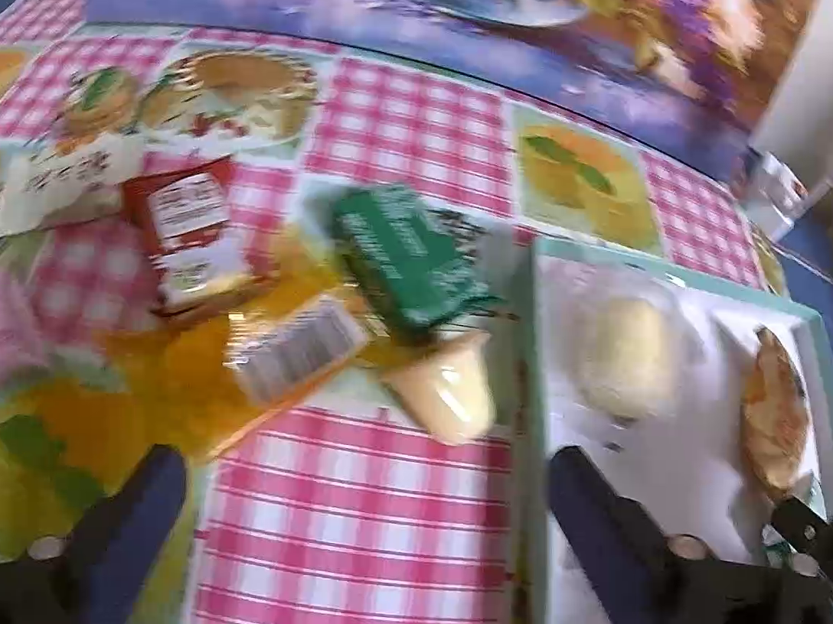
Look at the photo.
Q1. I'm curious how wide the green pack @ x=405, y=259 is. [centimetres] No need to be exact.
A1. 5 centimetres.

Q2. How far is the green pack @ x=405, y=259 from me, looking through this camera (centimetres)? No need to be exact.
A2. 20 centimetres.

